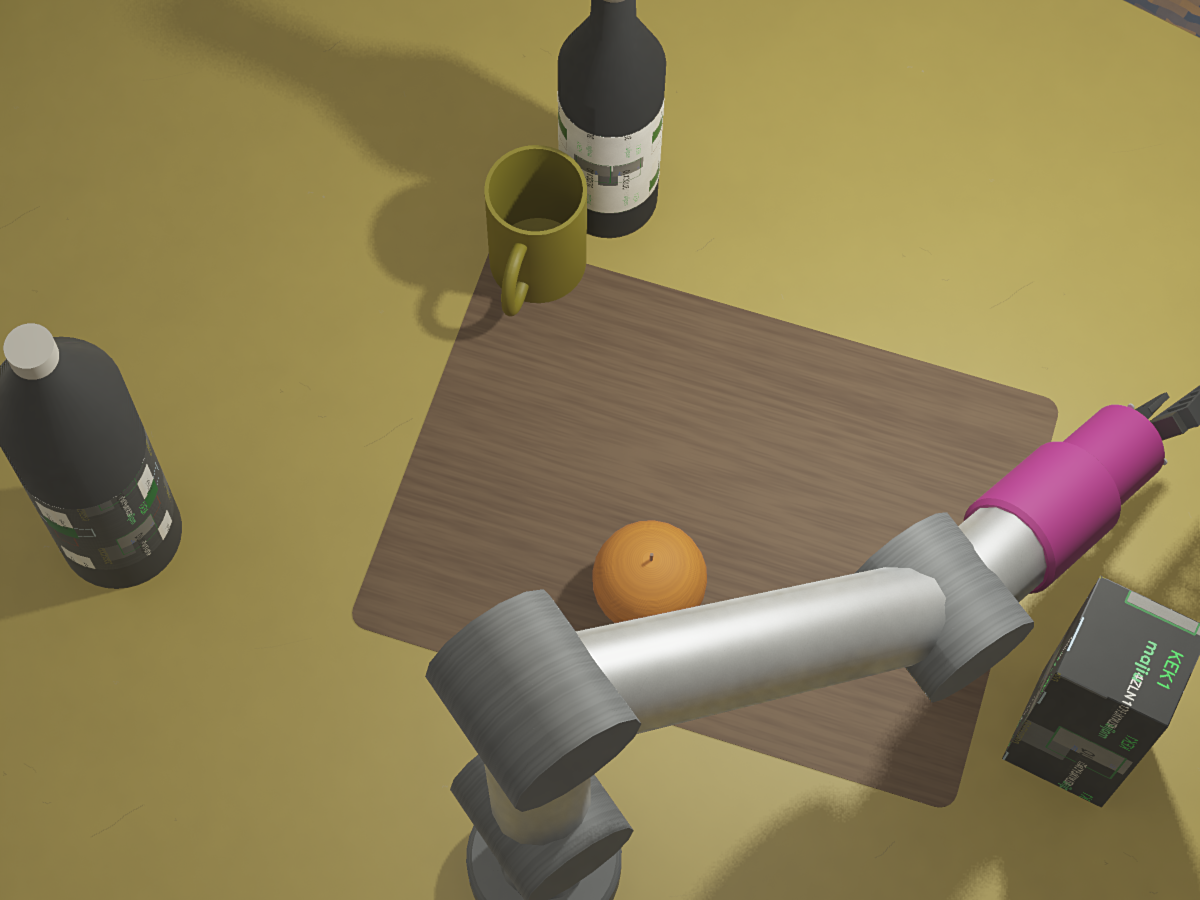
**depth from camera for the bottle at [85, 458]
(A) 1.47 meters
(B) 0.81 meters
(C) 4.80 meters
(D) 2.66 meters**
(A)

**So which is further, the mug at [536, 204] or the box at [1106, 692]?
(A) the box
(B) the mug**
(B)

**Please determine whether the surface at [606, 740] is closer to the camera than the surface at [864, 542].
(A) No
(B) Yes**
(B)

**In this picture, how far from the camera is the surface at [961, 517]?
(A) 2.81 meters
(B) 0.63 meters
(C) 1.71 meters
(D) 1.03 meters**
(C)

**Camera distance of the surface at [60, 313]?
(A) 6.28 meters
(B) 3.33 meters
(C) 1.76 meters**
(C)

